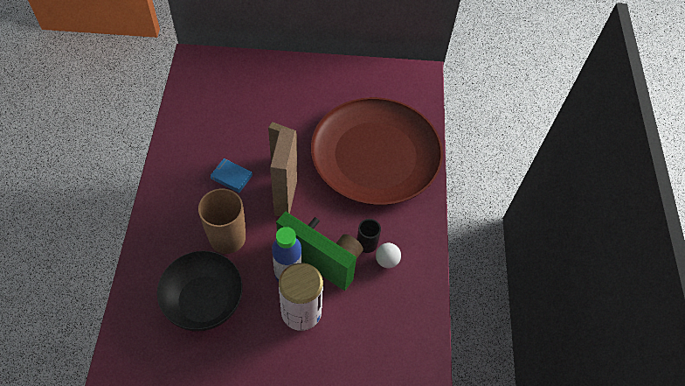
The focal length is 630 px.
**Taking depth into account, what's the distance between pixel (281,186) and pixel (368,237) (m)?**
0.167

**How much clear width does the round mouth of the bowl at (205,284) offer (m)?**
0.134

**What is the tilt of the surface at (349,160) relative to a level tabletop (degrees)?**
0

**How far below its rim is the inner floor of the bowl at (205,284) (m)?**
0.042

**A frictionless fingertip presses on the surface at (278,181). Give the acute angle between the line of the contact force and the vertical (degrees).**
90

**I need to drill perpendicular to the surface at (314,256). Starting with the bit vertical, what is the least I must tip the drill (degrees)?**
90

